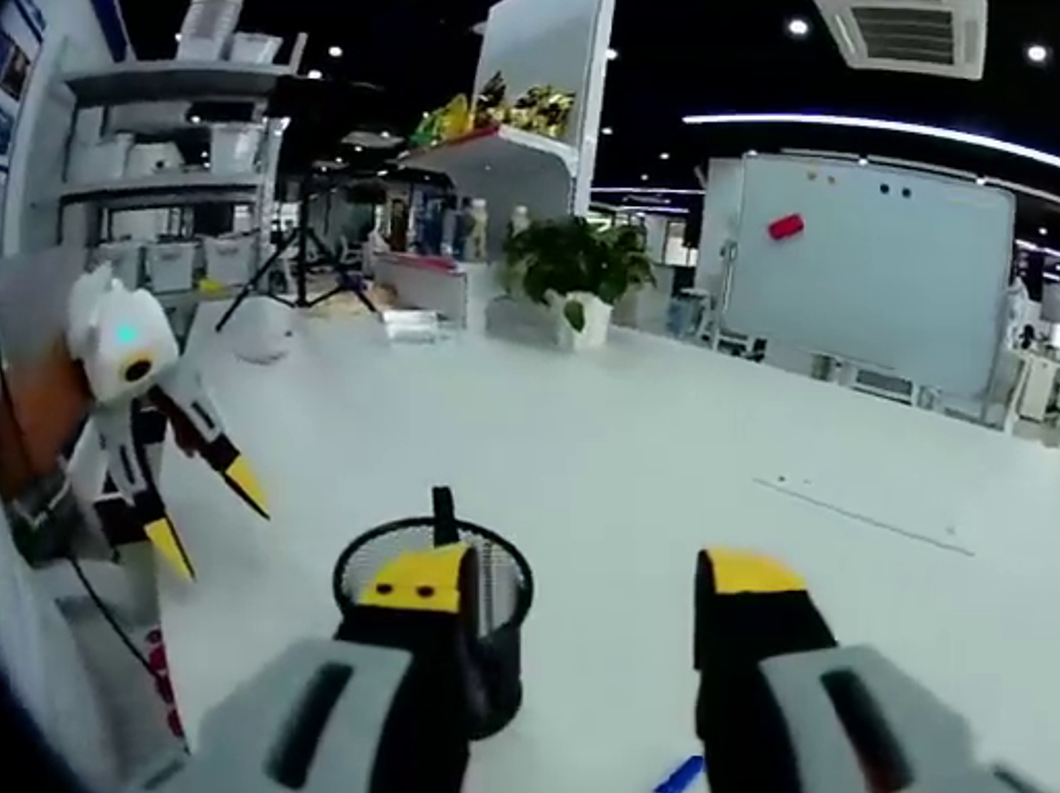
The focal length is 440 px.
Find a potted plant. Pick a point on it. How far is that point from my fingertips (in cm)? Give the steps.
Where the fingertips would meet: pixel (628, 520), depth ≈ 12.8 cm
Potted plant: pixel (573, 269), depth ≈ 92.0 cm
Forward = object depth - fingertip depth = 92.0 - 12.8 = 79.2 cm
Right of the fingertips ≈ -5.2 cm
Down from the fingertips ≈ -21.4 cm
Total distance = √(forward² + right² + down²) = √(79.2² + (-5.2)² + (-21.4)²) = 82.2 cm
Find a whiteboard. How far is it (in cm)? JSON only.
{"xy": [889, 281], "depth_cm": 100.7}
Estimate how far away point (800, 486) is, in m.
0.448
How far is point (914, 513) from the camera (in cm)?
37.6
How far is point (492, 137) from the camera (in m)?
1.022
